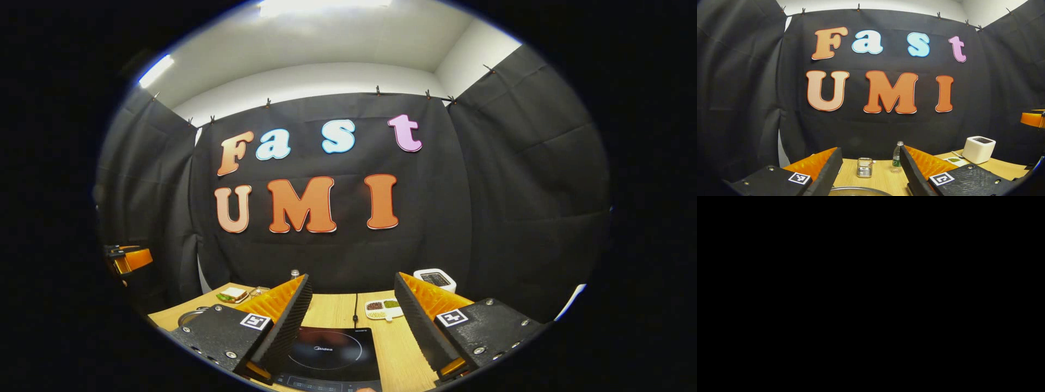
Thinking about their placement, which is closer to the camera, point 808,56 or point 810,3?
point 808,56

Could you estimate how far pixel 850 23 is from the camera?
0.88 metres

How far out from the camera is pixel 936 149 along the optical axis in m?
0.92

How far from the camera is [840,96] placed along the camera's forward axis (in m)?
0.90

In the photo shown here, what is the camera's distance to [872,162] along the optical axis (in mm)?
601

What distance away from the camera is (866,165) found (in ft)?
2.00

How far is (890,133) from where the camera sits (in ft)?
3.00

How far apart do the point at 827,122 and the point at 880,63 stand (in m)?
0.60

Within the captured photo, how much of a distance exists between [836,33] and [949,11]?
1.85 m

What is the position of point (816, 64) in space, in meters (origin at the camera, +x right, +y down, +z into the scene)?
(-0.404, -0.268, 0.887)

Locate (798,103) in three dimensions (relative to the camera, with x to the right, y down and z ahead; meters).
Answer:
(-0.537, 0.064, 0.896)

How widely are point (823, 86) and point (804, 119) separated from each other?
0.33 metres

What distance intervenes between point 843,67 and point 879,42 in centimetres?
33.2

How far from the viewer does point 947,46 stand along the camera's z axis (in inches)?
34.96

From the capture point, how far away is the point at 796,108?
900mm

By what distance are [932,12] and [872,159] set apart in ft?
6.88

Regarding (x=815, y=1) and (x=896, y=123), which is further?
(x=815, y=1)

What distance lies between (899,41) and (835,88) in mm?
607

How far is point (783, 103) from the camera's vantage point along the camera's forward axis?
844mm

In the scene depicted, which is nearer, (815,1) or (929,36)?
(929,36)

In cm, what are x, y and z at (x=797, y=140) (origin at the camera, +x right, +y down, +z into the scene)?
(-57.2, 40.7, 89.0)
